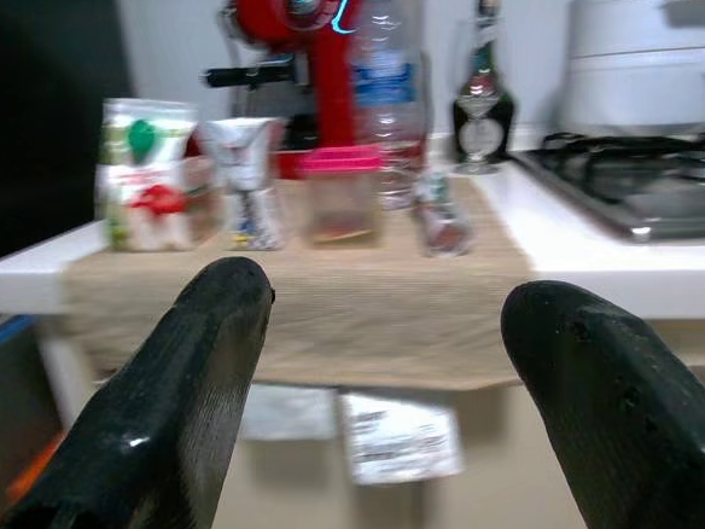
Prompt: the depth at the spot at pixel (471,147)? No need to be exact. Reply in plain English.
Response: 72 centimetres, roughly.

Prompt: is the spot at pixel (245,364) more distant from the lens than the spot at pixel (478,243)
Reply YES or NO.
Response: NO

Prompt: farther from camera: the spot at pixel (607,425) or the spot at pixel (353,509)? Reply in plain English.
Response: The spot at pixel (353,509) is the farther one.

Prompt: Along the viewing direction, how far away is the spot at pixel (701,303)? No need to be exact. Reply in plain English.
Response: The depth is 32 centimetres.

Prompt: Tell me the distance between the camera and the spot at pixel (258,251). No need to be exact. Reply in plain English.
Response: That's 38 centimetres.

Prompt: What is the Euclidean distance between the spot at pixel (245,364) and the spot at pixel (607,425)? No need to be exact. Reply in plain English.
Response: Looks like 6 centimetres.

